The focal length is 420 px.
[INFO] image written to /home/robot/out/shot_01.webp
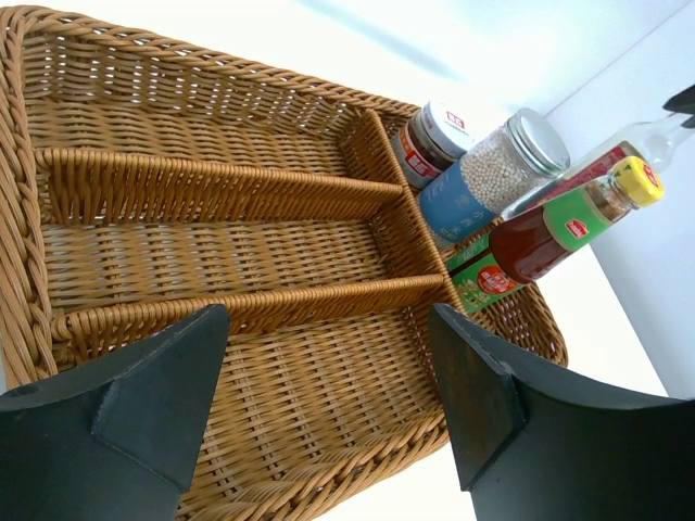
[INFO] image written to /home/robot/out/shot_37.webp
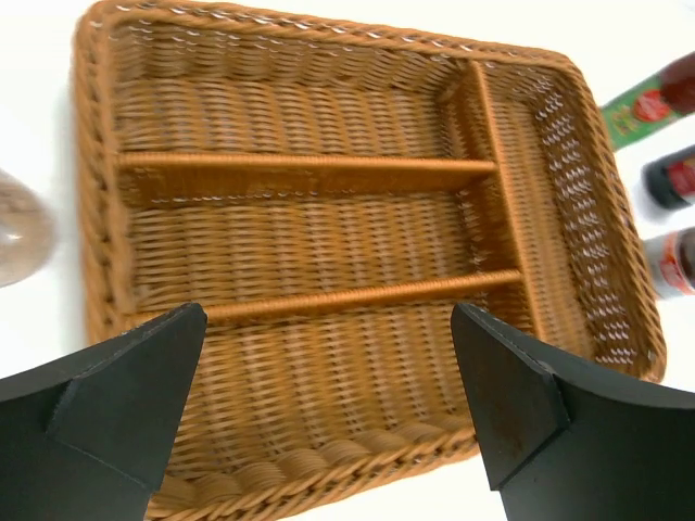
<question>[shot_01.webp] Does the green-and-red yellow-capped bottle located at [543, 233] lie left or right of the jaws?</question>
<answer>Right</answer>
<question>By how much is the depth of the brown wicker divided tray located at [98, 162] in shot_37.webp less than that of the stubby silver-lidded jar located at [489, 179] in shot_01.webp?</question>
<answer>114 mm</answer>
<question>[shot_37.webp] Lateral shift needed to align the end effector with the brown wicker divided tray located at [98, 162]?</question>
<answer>117 mm to the left</answer>
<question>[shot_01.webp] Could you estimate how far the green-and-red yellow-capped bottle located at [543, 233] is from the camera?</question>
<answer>298 mm</answer>
